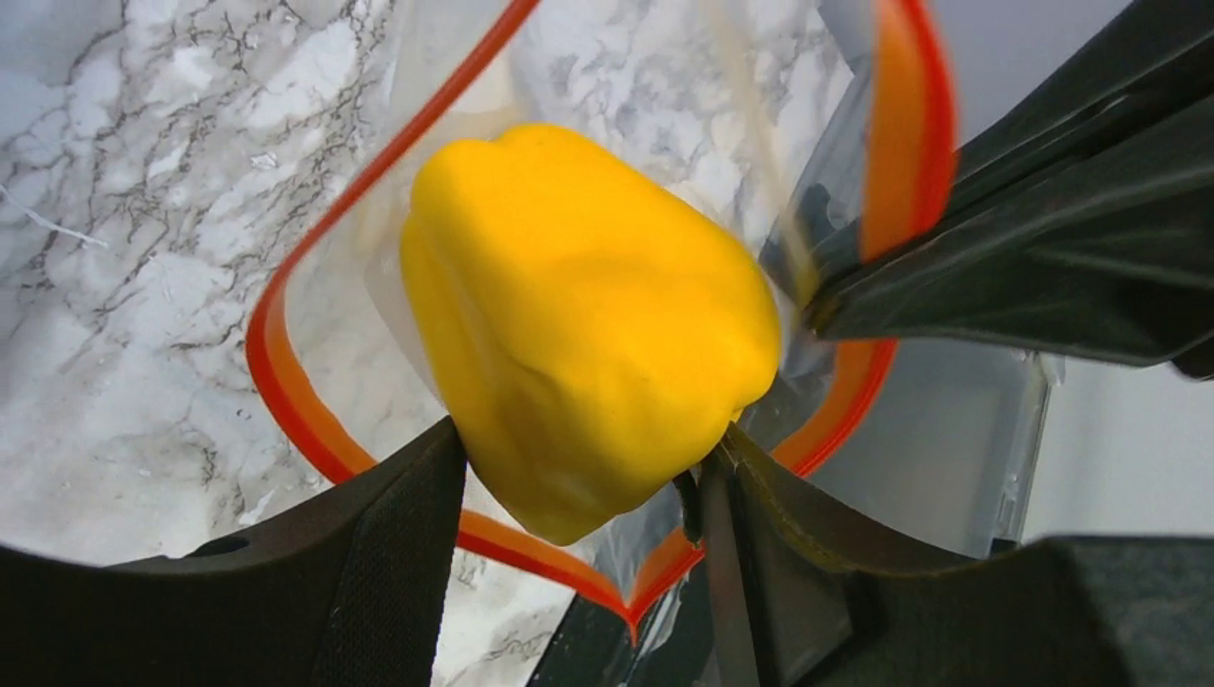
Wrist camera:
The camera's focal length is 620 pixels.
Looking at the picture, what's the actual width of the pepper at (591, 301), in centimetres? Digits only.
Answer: 7
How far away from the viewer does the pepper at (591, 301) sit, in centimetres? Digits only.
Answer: 11
